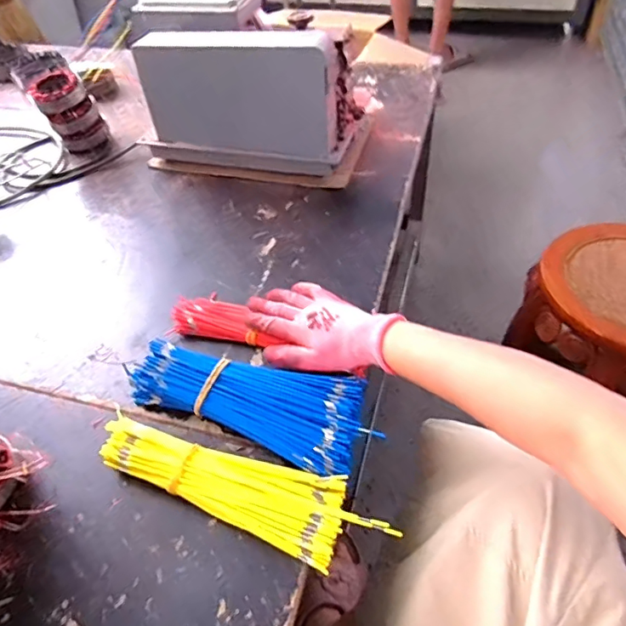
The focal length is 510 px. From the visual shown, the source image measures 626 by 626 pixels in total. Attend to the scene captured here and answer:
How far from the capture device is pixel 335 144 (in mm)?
768

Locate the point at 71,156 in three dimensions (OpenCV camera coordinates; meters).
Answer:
(-0.437, -0.282, 0.915)

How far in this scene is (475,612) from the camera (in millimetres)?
439

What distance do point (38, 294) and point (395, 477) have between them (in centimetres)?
74.4

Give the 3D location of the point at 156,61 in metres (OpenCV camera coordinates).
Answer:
(-0.236, -0.379, 0.763)

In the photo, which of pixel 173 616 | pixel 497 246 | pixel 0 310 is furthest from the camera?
pixel 497 246

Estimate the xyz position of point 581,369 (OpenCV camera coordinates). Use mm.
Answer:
(463, 98, 874)

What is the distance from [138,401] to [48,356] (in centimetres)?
14.6

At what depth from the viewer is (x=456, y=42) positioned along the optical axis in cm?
226.8

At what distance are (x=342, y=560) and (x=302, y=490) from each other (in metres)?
0.375

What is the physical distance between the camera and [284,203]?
2.532 feet

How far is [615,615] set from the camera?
41.1 cm

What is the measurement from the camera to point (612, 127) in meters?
1.804

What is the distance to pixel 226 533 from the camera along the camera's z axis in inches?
17.58

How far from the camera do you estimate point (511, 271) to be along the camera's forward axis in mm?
1430

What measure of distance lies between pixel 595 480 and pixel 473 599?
0.620ft

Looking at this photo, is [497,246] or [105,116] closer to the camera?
[105,116]

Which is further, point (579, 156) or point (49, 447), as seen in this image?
point (579, 156)

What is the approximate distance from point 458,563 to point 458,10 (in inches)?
97.66

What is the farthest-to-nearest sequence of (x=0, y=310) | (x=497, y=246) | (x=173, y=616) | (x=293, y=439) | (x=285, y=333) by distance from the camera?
(x=497, y=246), (x=0, y=310), (x=285, y=333), (x=293, y=439), (x=173, y=616)

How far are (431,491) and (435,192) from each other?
104.5 cm

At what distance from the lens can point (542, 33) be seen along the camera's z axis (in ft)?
7.729
